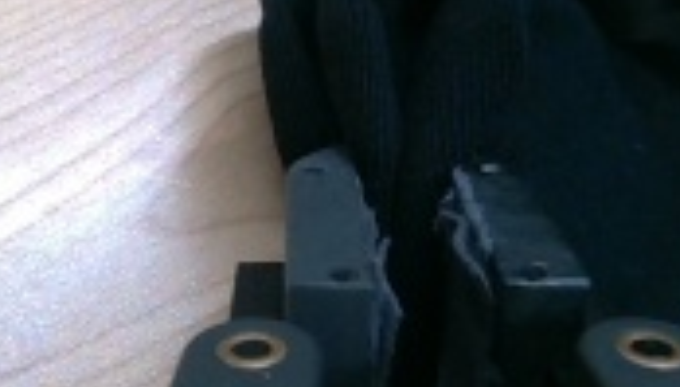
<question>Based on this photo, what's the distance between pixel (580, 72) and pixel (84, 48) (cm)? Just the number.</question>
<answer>7.3</answer>
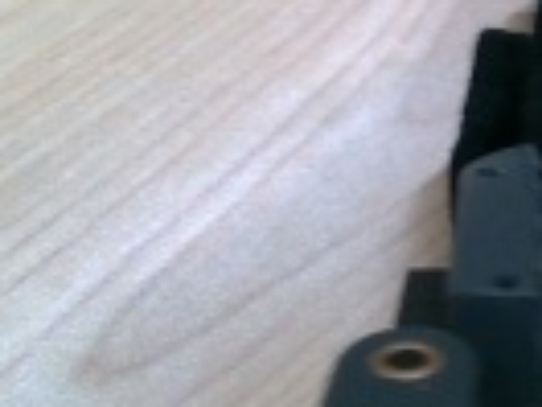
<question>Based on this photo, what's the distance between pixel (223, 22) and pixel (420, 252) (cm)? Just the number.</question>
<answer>4.7</answer>
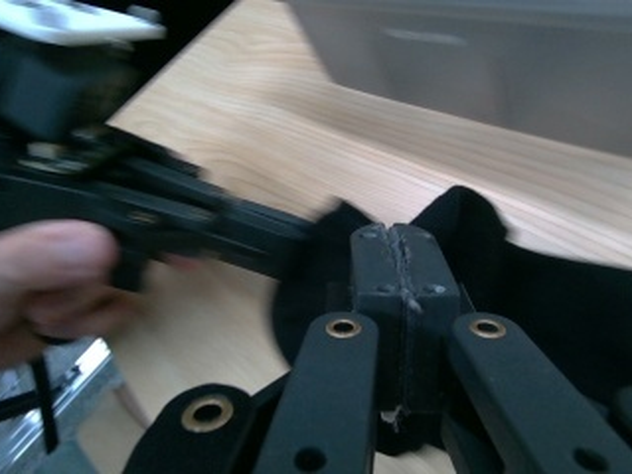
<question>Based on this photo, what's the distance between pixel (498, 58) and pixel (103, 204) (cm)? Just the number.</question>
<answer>17.3</answer>
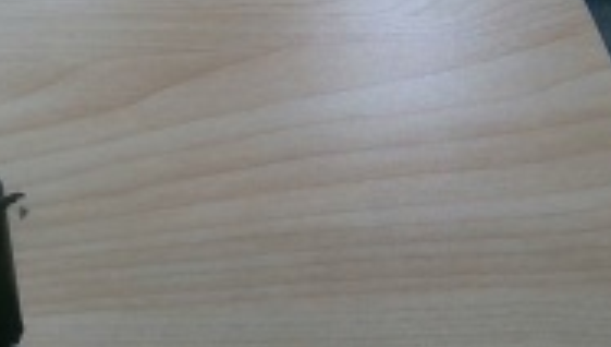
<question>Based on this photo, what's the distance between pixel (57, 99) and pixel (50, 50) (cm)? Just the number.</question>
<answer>2.5</answer>
